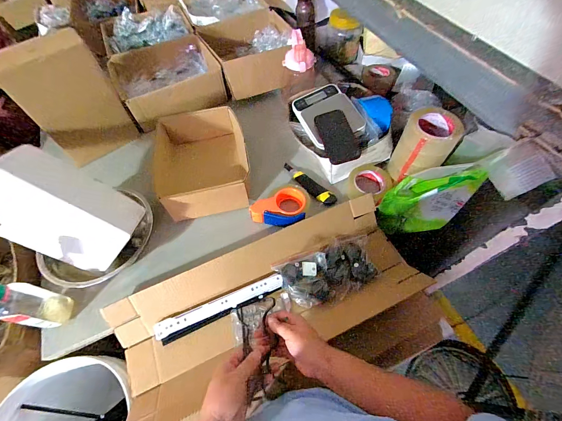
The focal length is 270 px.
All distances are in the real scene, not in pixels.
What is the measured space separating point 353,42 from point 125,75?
2.774 ft

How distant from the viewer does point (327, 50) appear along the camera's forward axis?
42.23 inches

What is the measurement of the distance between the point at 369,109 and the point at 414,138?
181 millimetres

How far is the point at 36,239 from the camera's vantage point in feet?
1.80

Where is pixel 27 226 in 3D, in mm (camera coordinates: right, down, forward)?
(-506, 32, 531)

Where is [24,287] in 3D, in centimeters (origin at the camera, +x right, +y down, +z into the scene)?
(-52.7, 15.9, 54.9)

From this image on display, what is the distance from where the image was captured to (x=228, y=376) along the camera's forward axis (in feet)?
1.31

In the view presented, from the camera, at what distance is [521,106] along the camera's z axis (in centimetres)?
45.0

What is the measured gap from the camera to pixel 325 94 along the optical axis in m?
0.79

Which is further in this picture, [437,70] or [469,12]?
[437,70]

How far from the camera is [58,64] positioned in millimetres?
655

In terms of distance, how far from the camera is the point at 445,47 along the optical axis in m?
0.55

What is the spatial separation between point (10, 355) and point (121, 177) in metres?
0.52

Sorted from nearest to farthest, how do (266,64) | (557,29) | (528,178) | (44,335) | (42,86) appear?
1. (557,29)
2. (528,178)
3. (44,335)
4. (42,86)
5. (266,64)

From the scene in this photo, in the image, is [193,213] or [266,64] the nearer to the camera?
[193,213]

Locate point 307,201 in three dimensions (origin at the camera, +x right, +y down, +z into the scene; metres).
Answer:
(0.067, -0.023, 0.676)

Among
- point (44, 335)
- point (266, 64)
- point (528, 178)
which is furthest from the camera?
point (266, 64)

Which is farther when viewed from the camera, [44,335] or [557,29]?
[44,335]

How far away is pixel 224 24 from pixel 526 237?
1.16 meters

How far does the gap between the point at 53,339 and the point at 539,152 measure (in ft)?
3.27

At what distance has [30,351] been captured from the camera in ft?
1.98

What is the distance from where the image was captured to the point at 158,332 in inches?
22.90

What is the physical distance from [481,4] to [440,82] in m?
0.14
